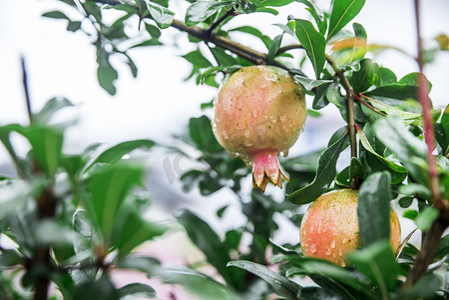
the green leaf at 333,275 or the ripe pomegranate at 259,119 in front: the green leaf
the green leaf at 333,275 longest visible dimension: 6.0 centimeters
object width the narrow green leaf at 111,194: 2.2 centimeters
